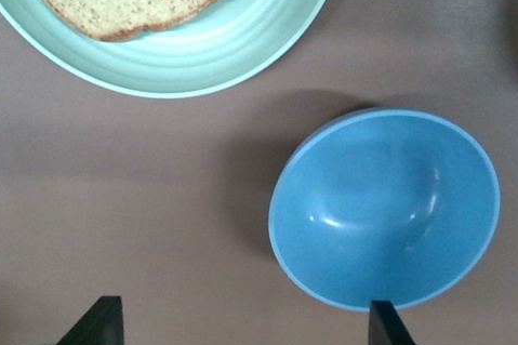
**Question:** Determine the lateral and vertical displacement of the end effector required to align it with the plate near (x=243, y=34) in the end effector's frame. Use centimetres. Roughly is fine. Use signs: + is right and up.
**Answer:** (-1, 13)

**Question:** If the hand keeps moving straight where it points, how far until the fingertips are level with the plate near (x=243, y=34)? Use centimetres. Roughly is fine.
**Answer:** 9

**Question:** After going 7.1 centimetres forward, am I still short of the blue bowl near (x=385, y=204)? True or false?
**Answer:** True

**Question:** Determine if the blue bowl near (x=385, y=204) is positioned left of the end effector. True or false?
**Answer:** False

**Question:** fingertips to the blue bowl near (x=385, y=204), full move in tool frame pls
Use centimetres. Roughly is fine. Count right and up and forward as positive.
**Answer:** (9, 2, 13)

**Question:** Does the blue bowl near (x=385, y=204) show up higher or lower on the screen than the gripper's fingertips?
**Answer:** Higher

